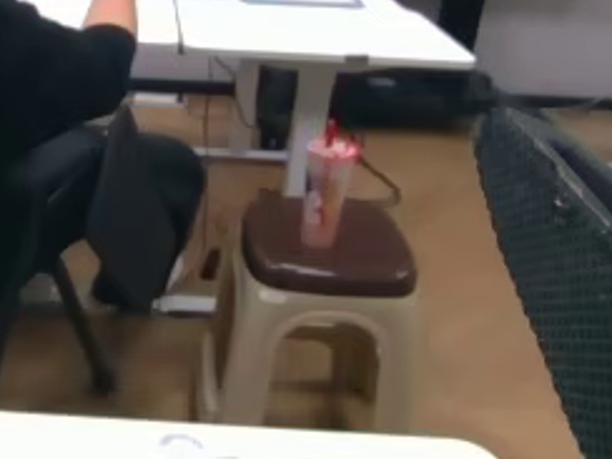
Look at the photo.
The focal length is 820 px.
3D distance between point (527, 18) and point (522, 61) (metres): 0.18
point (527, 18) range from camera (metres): 3.48
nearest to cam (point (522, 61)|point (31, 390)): point (31, 390)
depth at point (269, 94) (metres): 2.94
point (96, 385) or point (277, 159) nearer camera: point (96, 385)
